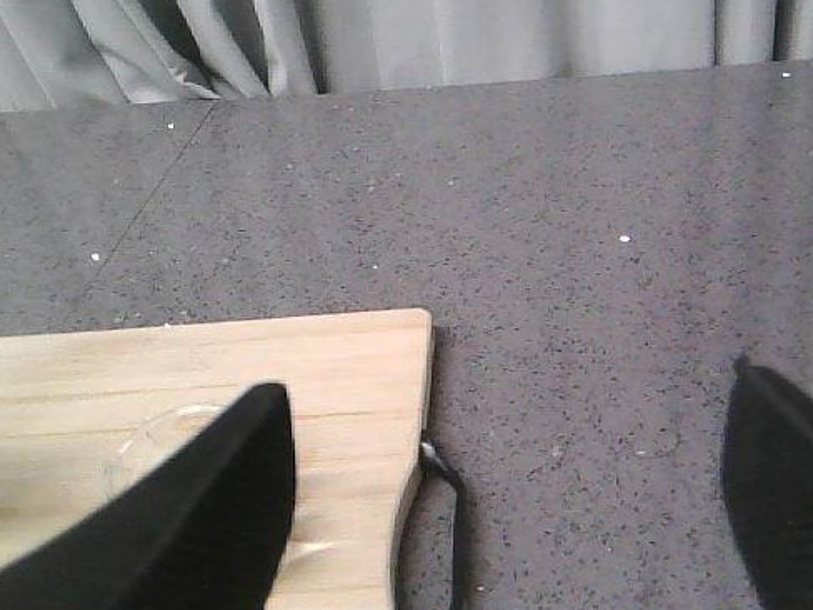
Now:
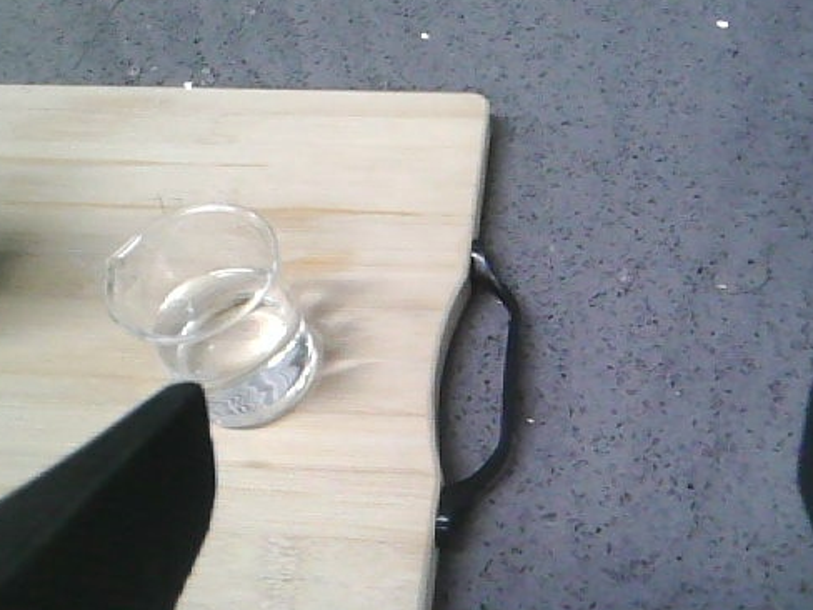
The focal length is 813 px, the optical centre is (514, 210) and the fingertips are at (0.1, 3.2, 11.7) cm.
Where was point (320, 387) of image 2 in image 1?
[288, 571]
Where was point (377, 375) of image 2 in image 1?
[338, 555]
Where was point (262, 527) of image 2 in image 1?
out of view
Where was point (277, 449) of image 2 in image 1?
out of view
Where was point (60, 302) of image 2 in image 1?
[52, 517]
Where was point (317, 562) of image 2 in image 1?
out of view
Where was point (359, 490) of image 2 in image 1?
out of view
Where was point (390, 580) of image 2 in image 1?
out of view
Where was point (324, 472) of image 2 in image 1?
out of view
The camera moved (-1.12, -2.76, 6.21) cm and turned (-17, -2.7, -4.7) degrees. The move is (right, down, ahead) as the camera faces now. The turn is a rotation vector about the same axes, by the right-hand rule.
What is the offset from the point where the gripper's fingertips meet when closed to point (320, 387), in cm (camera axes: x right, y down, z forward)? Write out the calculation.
Match in image 1: (288, 571)
Lens distortion: small
With the camera's turn undone = (288, 571) rotated by (17, 2.7, 4.7) degrees = (328, 291)
Shift in y = 291 - 387 = -96 px
Pixels from centre = 291 - 210 = 81 px
Depth = (focal length * move down - pixels from centre * move ahead) / shift = (813 * (-2.76) - 81 * 6.21) / (-96) = (-2243.88 - 503.01) / (-96) = -2746.89 / (-96) = 28.6 cm
Right of the camera = (x - centre x) * depth / focal length = (320 - 514) * 28.6 / 813 = -6.8 cm
Down from the camera = (y - centre y) * depth / focal length = (387 - 210) * 28.6 / 813 = 6.2 cm
From the fingertips = (right, down, depth) - fingertips = (-6.8, 6.2, 28.6) - (0.1, 3.2, 11.7) = (-6.9, 3.0, 16.9) cm
Between the fingers? no
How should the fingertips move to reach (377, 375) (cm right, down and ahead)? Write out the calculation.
Match in image 1: (338, 555)
Lens distortion: small
With the camera's turn undone = (338, 555) rotated by (17, 2.7, 4.7) degrees = (373, 281)
Shift in y = 281 - 375 = -94 px
Pixels from centre = 281 - 210 = 71 px
Depth = (focal length * move down - pixels from centre * move ahead) / shift = (813 * (-2.76) - 71 * 6.21) / (-94) = (-2243.88 - 440.91) / (-94) = -2684.79 / (-94) = 28.6 cm
Right of the camera = (x - centre x) * depth / focal length = (377 - 514) * 28.6 / 813 = -4.8 cm
Down from the camera = (y - centre y) * depth / focal length = (375 - 210) * 28.6 / 813 = 5.8 cm
From the fingertips = (right, down, depth) - fingertips = (-4.8, 5.8, 28.6) - (0.1, 3.2, 11.7) = (-4.9, 2.6, 16.9) cm
Between the fingers? no
